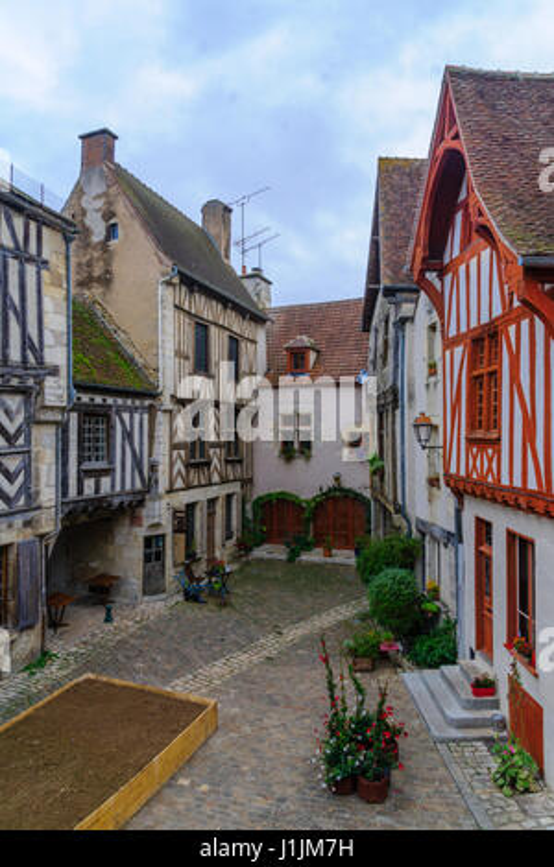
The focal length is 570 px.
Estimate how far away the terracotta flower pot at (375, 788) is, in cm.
552.7
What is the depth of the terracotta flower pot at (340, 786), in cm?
566.4
